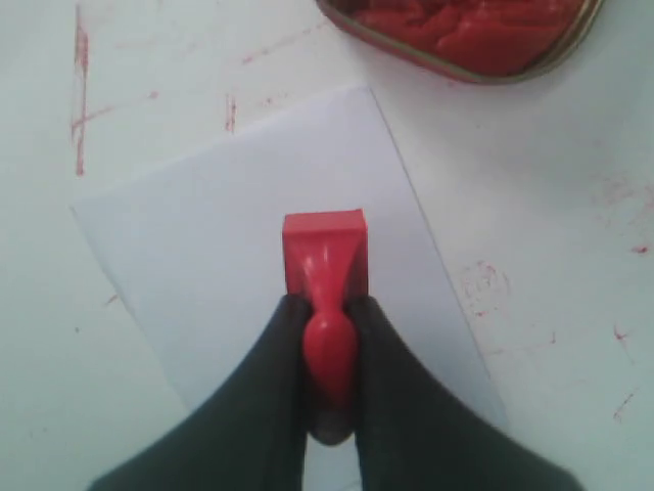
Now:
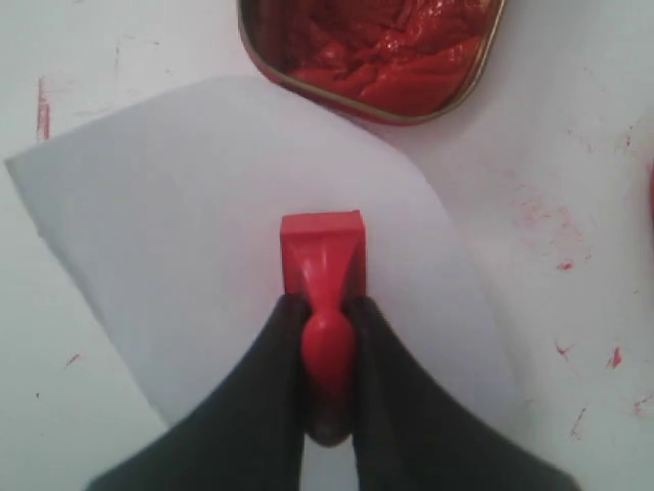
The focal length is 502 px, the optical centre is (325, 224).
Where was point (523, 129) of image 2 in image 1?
[621, 93]
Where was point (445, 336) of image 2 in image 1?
[495, 312]
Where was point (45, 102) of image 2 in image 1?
[83, 32]
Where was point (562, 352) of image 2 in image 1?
[620, 337]
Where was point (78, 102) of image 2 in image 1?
[118, 34]
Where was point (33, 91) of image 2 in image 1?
[70, 19]
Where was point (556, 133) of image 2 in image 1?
out of view
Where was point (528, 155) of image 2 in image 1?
[622, 125]
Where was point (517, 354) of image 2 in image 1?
[570, 337]
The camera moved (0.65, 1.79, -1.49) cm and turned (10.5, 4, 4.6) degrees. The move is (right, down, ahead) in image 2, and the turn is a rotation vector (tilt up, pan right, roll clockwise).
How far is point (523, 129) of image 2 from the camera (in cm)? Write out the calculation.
In image 1: (621, 93)
Lens distortion: small
Without the rotation = (621, 93) rotated by (-10.5, -4, -4.6) degrees = (560, 171)
Parallax in y = 171 - 129 = 42 px
Pixels from centre = 171 - 224 = -53 px
Depth = (focal length * move down - pixels from centre * move ahead) / parallax = (502 * 1.79 - (-53) * (-1.49)) / 42 = (898.58 - 78.97) / 42 = 819.61 / 42 = 19.5 cm
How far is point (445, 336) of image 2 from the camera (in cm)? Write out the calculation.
In image 1: (495, 312)
Lens distortion: small
Without the rotation = (495, 312) rotated by (-10.5, -4, -4.6) degrees = (474, 395)
Parallax in y = 395 - 336 = 59 px
Pixels from centre = 395 - 224 = 171 px
Depth = (focal length * move down - pixels from centre * move ahead) / parallax = (502 * 1.79 - 171 * (-1.49)) / 59 = (898.58 - (-254.79)) / 59 = 1153.37 / 59 = 19.5 cm
